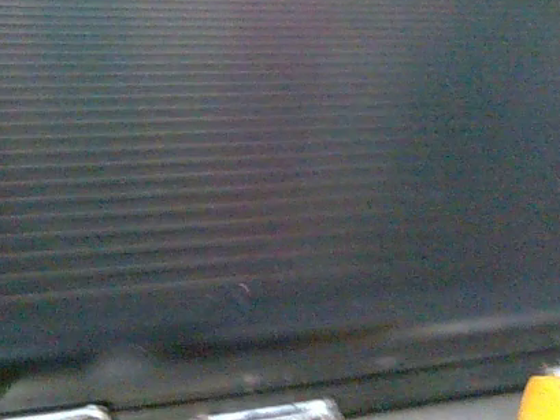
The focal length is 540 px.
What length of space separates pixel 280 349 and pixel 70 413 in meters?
0.04

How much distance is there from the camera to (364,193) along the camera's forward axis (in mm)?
129

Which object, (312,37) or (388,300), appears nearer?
(388,300)

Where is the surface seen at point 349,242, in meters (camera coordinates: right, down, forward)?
(0.015, 0.007, 0.119)

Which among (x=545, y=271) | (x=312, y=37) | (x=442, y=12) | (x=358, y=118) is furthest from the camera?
(x=442, y=12)

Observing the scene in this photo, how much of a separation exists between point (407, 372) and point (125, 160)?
0.08 m

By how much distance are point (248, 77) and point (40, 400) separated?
0.319ft

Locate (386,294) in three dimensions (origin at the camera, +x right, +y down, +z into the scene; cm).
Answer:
(2.2, 1.8, 11.3)

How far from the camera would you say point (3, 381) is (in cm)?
9.1

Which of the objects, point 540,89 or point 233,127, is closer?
point 233,127

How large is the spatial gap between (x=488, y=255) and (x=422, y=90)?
0.06 metres

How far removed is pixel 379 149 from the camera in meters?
0.14

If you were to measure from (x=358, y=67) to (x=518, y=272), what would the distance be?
75mm

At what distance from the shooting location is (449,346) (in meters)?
0.12

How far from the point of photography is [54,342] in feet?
0.31

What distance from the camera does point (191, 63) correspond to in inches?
5.93

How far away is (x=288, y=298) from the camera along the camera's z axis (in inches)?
4.26

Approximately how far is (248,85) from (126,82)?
0.03m

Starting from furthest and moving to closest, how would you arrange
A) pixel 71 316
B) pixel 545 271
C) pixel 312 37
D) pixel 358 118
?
pixel 312 37 → pixel 358 118 → pixel 545 271 → pixel 71 316

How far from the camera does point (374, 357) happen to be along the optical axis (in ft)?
0.37

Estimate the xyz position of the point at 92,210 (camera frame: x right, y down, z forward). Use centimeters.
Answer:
(-4.0, 0.0, 11.3)

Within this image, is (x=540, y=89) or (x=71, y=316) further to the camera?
(x=540, y=89)

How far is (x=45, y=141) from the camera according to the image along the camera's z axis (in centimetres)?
12.3
